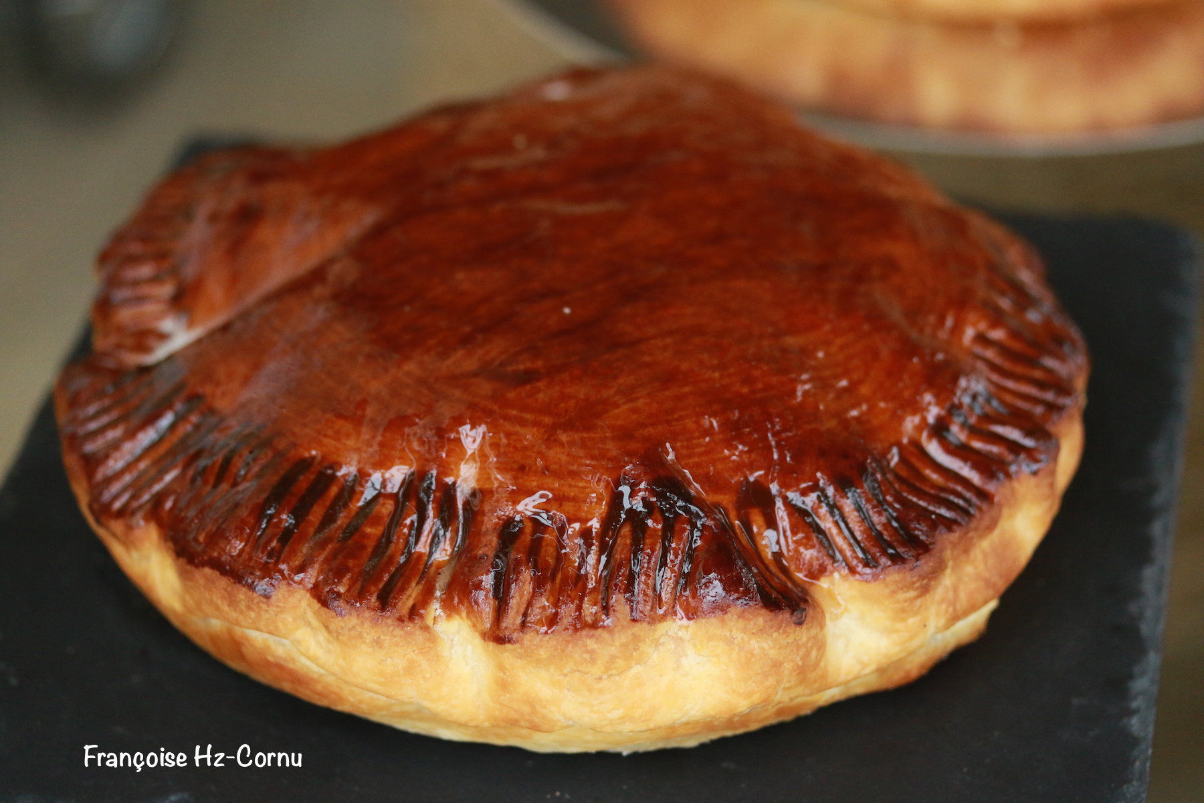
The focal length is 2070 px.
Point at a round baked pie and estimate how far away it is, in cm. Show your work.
Pixel: (576, 414)
Endpoints: (63, 414), (1074, 421)
Size in pixels = √((1074 − 63)² + (421 − 414)²) = 1011 px
Real size ≈ 24.0 cm
Depth = focal length × real size ÷ size in pixels = 2070 × 24.0 ÷ 1011 = 49.1 cm
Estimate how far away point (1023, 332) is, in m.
0.52
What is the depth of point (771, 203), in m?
0.53
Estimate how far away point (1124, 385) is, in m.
0.59
